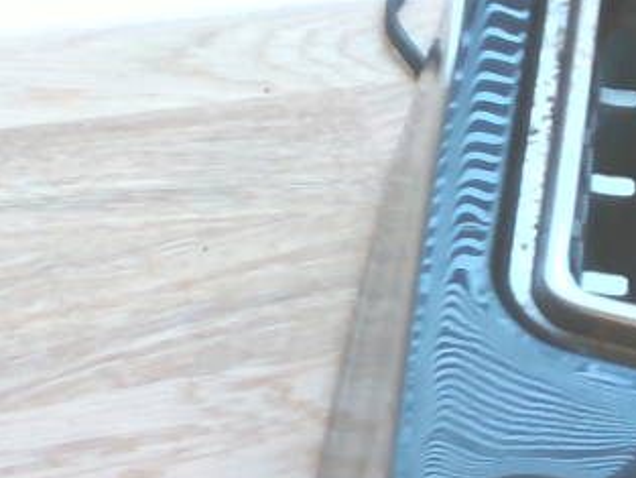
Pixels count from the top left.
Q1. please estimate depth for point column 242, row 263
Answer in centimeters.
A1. 40

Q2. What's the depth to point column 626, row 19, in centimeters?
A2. 33

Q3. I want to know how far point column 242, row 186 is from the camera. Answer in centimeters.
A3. 42

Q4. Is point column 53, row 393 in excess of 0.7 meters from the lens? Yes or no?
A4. No

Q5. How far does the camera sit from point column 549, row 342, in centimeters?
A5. 21

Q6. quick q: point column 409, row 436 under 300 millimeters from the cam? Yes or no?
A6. Yes

